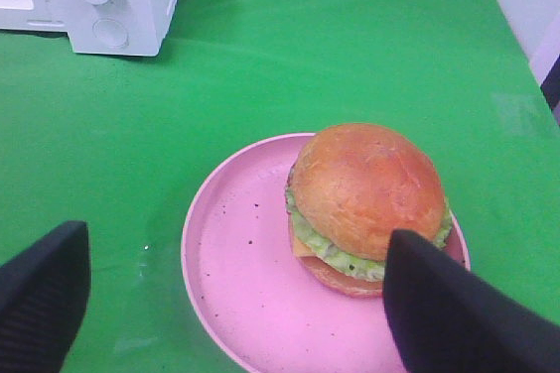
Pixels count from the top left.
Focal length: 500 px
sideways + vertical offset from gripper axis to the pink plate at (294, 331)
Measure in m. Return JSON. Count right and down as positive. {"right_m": 0.041, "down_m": 0.190}
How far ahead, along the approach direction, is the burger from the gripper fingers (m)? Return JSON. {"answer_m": 0.183}
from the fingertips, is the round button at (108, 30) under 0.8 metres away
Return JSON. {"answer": true}
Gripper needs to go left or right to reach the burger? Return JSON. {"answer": "right"}
